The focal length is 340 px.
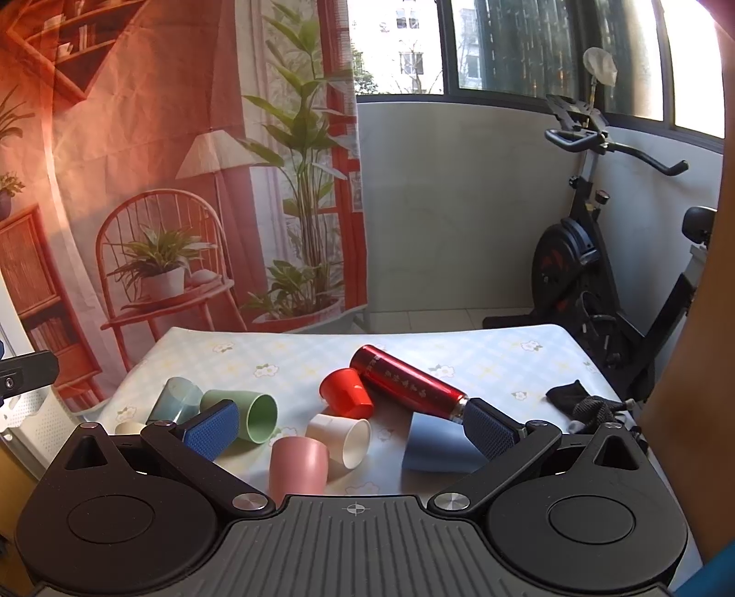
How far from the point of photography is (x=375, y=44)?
1.144m

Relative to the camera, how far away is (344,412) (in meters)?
0.455

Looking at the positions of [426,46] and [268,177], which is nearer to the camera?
[268,177]

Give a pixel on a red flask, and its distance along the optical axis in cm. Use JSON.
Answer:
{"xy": [407, 383], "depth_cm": 46.8}

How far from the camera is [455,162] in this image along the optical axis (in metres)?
1.289

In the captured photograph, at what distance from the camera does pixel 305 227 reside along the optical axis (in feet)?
3.606

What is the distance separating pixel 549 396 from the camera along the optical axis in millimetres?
474

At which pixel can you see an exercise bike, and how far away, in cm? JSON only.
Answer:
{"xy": [607, 275], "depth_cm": 87.3}

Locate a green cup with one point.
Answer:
[245, 415]

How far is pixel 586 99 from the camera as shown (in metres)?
1.089

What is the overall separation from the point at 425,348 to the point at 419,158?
3.262 ft

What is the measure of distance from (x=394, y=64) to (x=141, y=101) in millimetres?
1074

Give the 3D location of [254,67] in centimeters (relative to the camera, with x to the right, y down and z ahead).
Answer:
(-28.7, -73.8, 76.8)

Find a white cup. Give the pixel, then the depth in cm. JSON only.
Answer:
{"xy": [342, 436], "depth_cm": 39.2}

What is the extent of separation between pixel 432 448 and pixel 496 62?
167.4cm

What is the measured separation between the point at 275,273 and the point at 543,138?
126.2 cm

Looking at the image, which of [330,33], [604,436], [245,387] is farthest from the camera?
[330,33]

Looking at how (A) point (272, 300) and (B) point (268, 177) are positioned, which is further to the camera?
(A) point (272, 300)

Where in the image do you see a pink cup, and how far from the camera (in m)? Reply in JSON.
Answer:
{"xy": [297, 464], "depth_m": 0.355}

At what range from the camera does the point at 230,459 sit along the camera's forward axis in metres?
0.433

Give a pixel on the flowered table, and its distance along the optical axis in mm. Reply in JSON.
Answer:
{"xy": [413, 342], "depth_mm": 648}

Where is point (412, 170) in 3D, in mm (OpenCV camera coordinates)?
(247, -630, 1320)

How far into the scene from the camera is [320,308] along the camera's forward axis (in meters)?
1.258
